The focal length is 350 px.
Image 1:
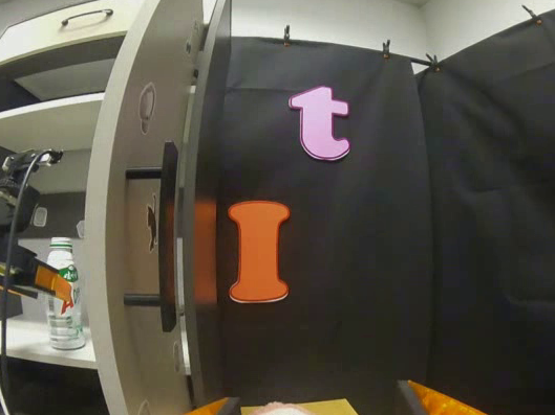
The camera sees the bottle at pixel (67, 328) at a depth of 44 centimetres.
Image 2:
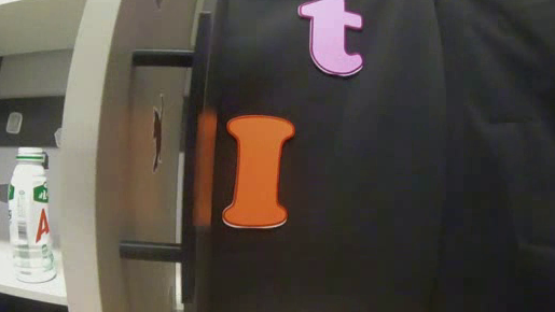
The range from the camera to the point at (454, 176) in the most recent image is 95 centimetres.
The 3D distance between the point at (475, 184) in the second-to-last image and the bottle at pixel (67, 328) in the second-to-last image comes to 112 centimetres.
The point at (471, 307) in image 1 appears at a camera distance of 86 centimetres.
